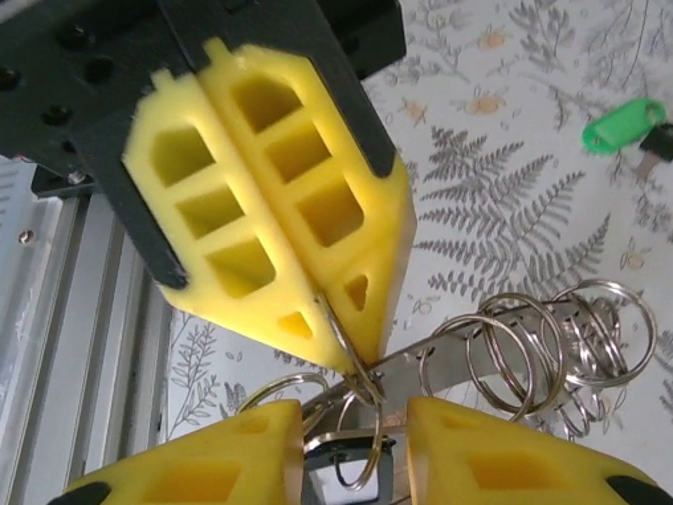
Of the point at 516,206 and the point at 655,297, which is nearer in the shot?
the point at 655,297

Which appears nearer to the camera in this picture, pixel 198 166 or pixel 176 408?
pixel 198 166

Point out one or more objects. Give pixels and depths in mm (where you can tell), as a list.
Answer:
- flat metal bar [453,359]
- bright green plastic tag [623,125]: 278 mm

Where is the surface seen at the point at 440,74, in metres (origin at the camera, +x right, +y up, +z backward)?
(0.068, 0.116, -0.331)

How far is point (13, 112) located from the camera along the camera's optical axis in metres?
0.10

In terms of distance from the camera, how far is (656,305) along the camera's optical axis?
0.776 ft

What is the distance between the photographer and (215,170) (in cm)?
9.2

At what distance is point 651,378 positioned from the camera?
22.3 centimetres

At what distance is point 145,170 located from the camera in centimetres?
9.4

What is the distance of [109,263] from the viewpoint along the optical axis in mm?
313

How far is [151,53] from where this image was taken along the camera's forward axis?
3.84 inches

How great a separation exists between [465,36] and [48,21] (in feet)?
1.00

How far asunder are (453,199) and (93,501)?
0.25m

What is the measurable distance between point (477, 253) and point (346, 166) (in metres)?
0.19

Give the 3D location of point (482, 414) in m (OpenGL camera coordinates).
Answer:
(0.023, -0.025, -0.082)

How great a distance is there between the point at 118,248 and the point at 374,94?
187mm

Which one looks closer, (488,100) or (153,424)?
(153,424)

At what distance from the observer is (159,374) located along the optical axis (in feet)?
0.92
